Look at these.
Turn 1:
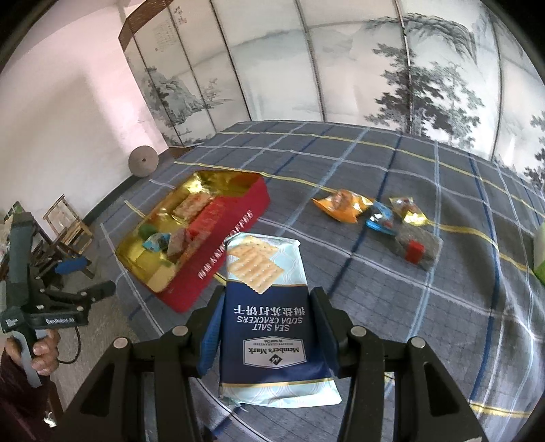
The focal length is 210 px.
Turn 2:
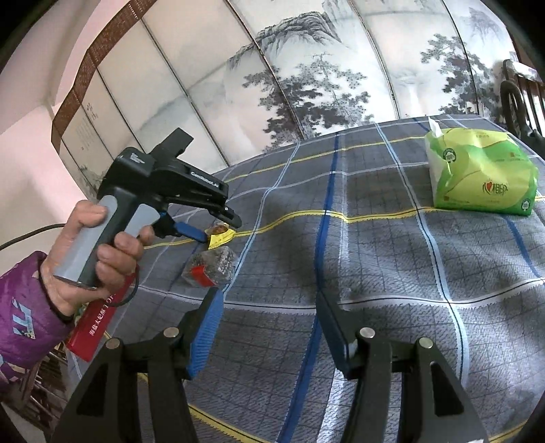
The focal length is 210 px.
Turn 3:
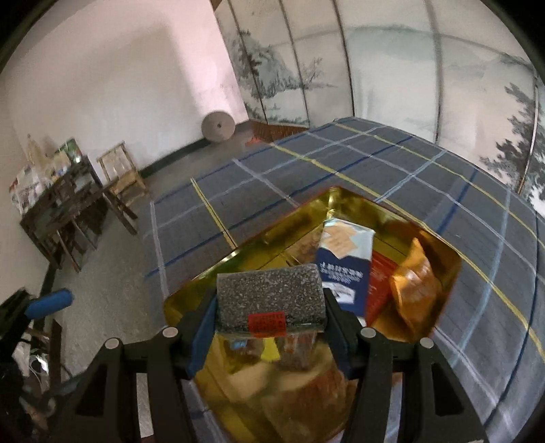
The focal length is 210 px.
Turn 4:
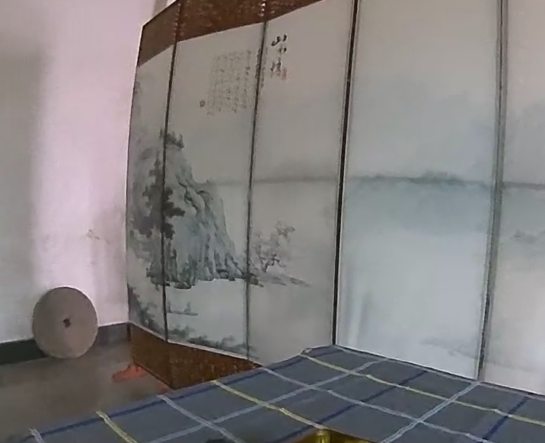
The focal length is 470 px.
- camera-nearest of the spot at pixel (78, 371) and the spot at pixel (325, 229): The spot at pixel (325, 229)
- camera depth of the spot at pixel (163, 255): 85 in
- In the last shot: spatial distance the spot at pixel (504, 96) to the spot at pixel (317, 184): 27 in
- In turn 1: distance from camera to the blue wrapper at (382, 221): 9 in
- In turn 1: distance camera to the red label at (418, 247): 7 in
